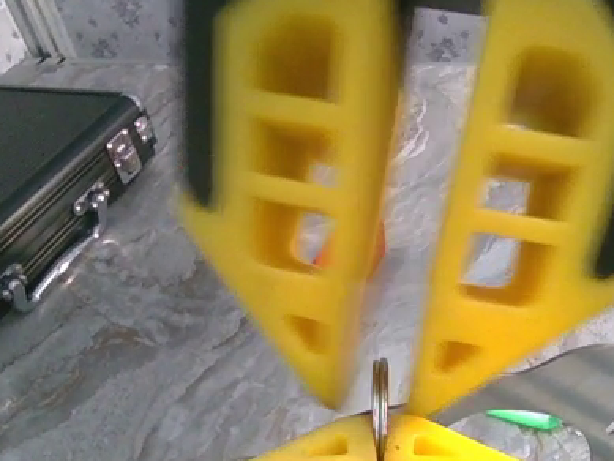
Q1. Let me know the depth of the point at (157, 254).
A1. about 48.6 centimeters

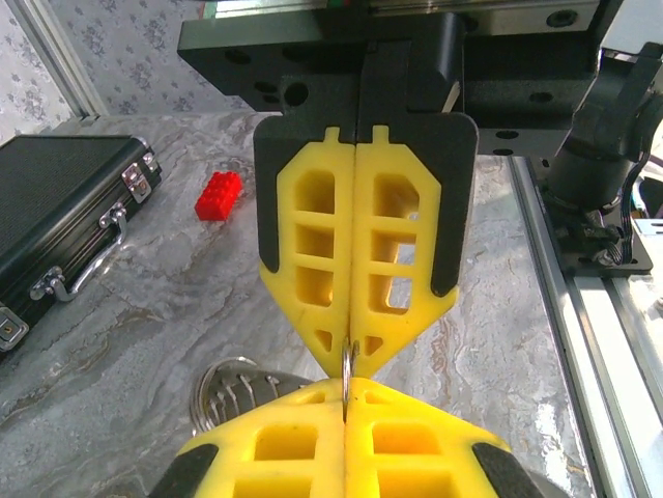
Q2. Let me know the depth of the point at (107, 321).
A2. about 36.6 centimeters

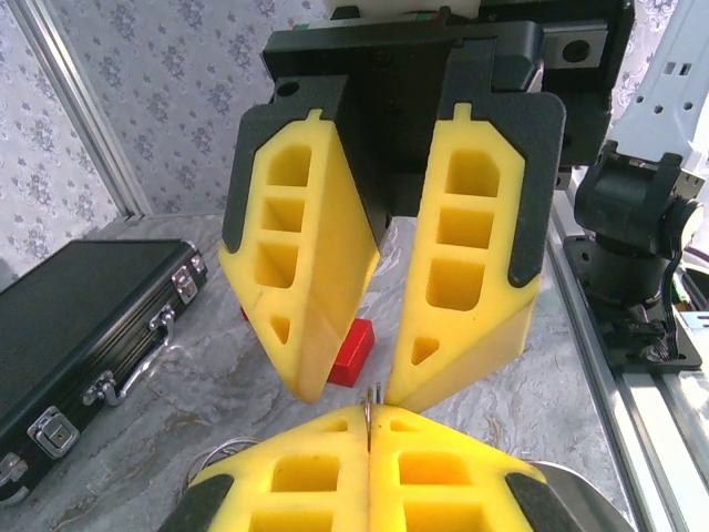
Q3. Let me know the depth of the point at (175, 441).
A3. about 37.6 centimeters

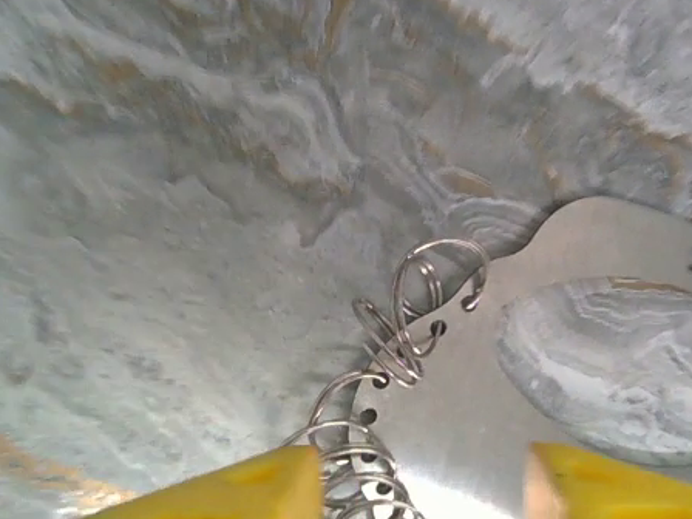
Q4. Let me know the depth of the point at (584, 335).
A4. about 16.2 centimeters

